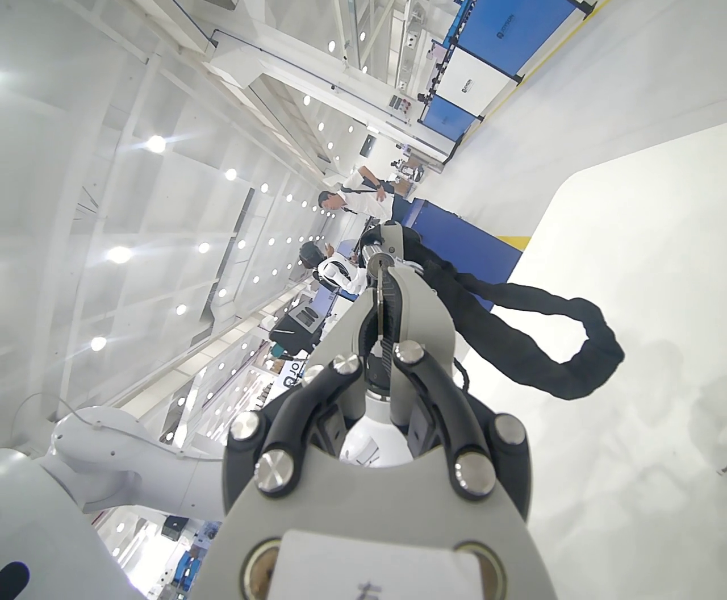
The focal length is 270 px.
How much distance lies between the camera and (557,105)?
211.1 cm

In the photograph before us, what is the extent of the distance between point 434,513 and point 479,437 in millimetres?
20

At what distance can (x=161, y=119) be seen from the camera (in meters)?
2.959

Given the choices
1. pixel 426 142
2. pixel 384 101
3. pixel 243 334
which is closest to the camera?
pixel 384 101

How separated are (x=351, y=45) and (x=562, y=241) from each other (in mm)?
6281

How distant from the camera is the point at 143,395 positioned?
4.140 meters

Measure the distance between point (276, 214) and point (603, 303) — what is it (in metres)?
6.330

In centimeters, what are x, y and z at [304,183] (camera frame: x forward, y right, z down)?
(629.9, -130.1, -242.6)

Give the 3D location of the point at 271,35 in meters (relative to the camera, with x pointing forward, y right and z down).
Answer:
(3.190, -1.098, -3.118)

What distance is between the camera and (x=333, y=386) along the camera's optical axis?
0.269ft

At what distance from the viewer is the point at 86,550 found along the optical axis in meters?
0.226

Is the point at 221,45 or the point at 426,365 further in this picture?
the point at 221,45

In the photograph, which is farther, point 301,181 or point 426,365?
point 301,181

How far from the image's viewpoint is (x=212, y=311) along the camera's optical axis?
5.364 metres

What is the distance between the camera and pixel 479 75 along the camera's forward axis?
12.263ft

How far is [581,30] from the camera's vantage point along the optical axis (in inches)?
88.35

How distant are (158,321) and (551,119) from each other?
18.222ft

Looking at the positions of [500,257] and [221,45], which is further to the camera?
[221,45]

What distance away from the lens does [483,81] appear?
150.29 inches

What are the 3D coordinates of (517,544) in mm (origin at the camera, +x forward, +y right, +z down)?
(47, 29, 47)

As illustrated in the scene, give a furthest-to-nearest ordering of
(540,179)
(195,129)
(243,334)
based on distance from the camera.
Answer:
(243,334)
(195,129)
(540,179)

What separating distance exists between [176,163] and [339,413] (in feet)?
14.407

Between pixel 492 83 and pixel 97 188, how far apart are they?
511.5cm
